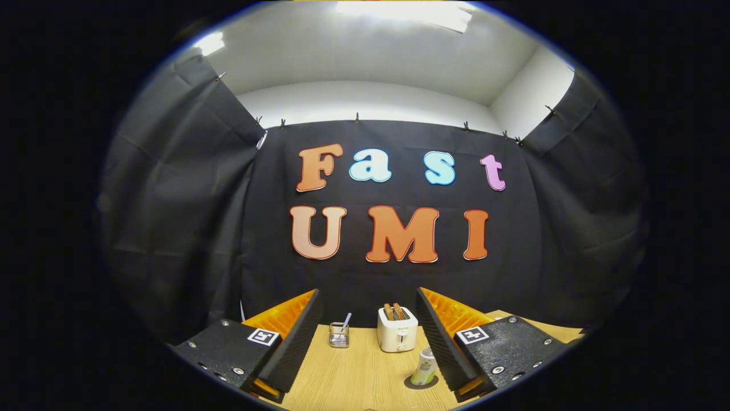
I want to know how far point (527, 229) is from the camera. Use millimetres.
about 872 millimetres
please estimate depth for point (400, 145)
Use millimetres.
about 1016 millimetres
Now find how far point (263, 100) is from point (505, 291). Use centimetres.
about 327.9 centimetres
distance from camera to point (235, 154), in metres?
about 0.799 metres
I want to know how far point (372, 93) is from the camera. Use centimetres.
about 184.1 centimetres
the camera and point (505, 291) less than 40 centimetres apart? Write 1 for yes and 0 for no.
0
